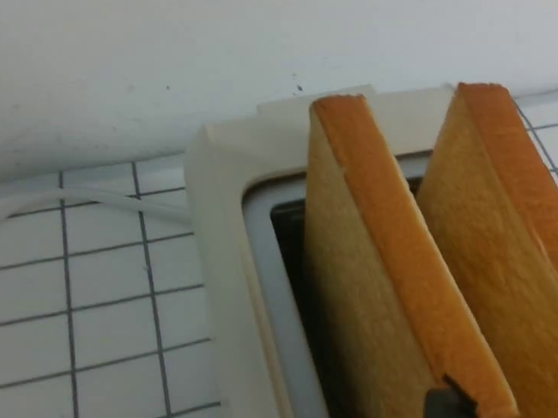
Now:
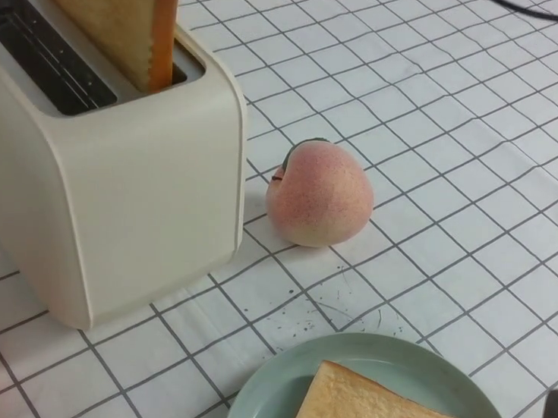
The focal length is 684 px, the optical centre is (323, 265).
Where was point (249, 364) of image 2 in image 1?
out of view
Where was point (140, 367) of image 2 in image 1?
out of view
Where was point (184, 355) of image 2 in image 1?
out of view
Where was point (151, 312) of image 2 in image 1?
out of view
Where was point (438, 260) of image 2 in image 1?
out of view
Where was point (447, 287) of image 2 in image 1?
out of view
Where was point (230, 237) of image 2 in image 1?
out of view
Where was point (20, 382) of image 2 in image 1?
out of view
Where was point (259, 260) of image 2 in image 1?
out of view
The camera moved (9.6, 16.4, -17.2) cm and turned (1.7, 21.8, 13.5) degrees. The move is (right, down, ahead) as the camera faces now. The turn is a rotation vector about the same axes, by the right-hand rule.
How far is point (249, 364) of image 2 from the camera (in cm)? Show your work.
Same point in image 1: out of view, so can't triangulate
Depth by eye ~ 46.7 cm
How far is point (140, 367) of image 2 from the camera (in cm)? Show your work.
Same point in image 1: out of view, so can't triangulate
Depth by eye ~ 45.0 cm
